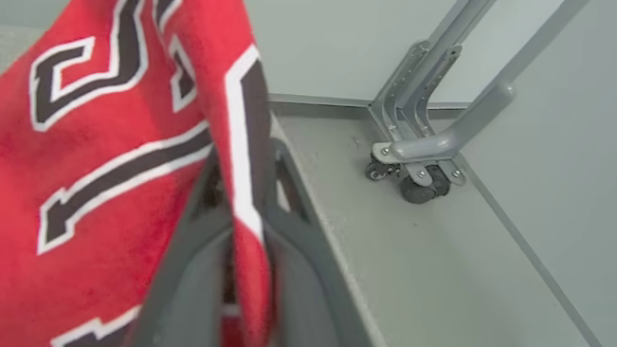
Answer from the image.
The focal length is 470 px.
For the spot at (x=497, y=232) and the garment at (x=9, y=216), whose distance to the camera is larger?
The spot at (x=497, y=232) is further away.
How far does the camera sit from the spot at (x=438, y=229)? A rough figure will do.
Depth: 84 centimetres.
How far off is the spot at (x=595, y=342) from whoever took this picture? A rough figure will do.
About 74 centimetres.
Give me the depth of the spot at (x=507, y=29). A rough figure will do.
Roughly 86 centimetres from the viewpoint.
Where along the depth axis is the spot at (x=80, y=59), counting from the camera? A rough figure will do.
The camera is 12 centimetres from the spot at (x=80, y=59).
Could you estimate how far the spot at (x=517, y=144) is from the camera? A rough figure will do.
Estimated at 79 centimetres.
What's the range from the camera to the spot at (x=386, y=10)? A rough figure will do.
Somewhere near 74 centimetres.
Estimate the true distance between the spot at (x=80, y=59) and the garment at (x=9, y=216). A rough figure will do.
It's about 5 centimetres.
